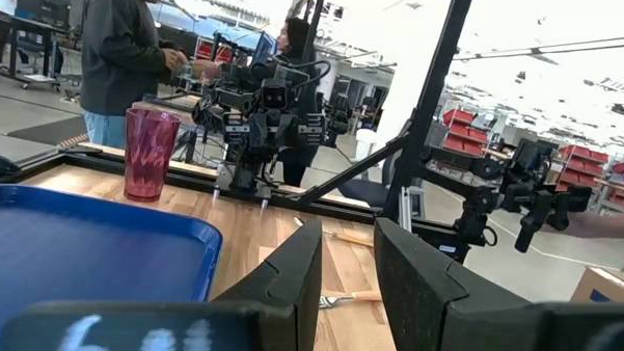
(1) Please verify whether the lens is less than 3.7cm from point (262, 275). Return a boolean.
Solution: false
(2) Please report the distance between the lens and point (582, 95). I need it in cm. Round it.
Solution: 400cm, roughly.
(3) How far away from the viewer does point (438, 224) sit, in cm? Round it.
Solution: Looks like 91cm.
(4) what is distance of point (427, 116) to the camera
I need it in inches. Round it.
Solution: It's roughly 30in from the lens.
